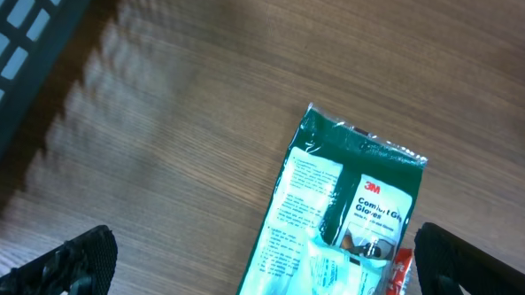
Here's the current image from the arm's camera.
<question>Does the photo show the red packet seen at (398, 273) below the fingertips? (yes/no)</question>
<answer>Yes</answer>
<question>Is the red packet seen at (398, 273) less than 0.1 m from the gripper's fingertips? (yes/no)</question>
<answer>No</answer>
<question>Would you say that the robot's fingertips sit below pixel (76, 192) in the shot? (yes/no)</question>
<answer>Yes</answer>
